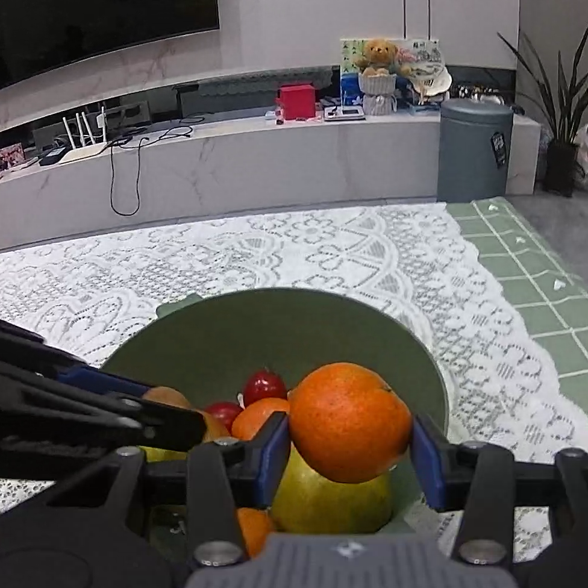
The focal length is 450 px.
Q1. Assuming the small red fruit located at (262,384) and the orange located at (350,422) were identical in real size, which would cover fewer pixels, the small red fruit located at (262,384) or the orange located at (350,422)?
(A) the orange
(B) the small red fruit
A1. B

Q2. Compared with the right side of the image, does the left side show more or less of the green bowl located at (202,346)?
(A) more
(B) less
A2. A

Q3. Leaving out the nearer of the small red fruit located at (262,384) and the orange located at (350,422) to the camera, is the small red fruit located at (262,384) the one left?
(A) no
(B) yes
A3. B

